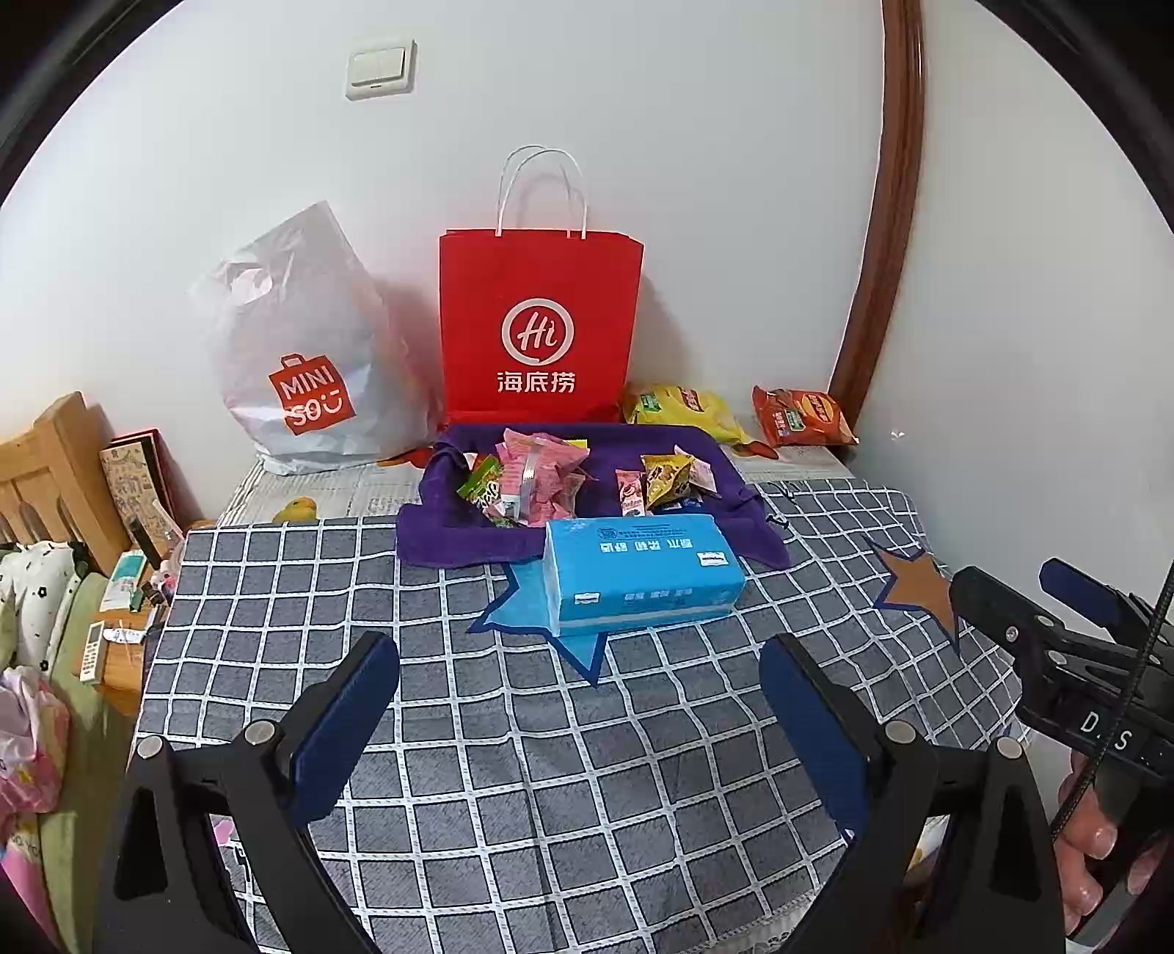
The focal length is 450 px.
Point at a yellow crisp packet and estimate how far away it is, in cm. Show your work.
Location: (666, 472)
Edge pixels: (666, 455), (672, 501)
Apparent span = sqrt((672 - 666)**2 + (501 - 455)**2) = 46 px
True span ~ 5.0 cm
Distance from the camera = focal length * true span / apparent span = 450 * 5.0 / 46 = 48.9 cm
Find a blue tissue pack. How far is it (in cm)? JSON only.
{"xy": [613, 574], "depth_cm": 34.4}
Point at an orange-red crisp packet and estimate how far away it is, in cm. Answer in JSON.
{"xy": [789, 415], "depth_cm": 67.7}
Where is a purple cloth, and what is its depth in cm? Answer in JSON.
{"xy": [446, 531], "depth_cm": 39.4}
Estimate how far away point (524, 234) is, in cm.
42.7
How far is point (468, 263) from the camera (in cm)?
43.4
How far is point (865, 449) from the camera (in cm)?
73.0
